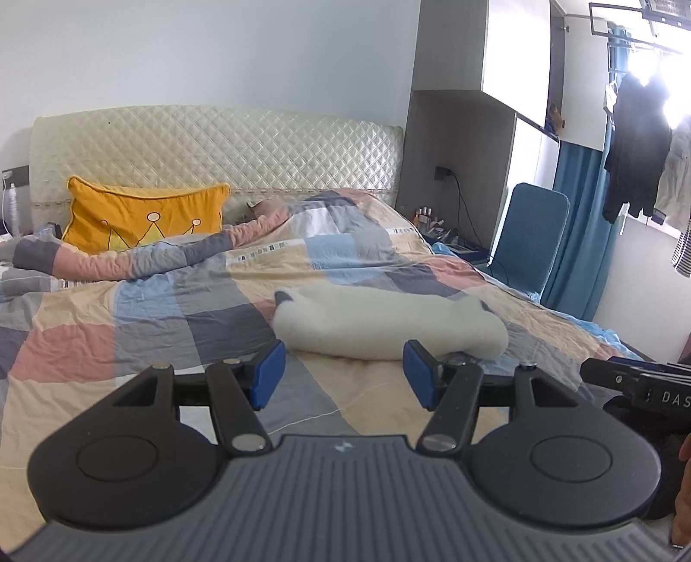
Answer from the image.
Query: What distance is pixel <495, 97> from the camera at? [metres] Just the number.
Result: 1.323
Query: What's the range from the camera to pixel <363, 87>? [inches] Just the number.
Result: 61.1
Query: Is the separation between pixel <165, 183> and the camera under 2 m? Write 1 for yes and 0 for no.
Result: 1
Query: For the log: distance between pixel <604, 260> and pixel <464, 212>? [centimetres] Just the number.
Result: 115.6
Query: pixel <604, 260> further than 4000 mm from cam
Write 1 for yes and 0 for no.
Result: 0
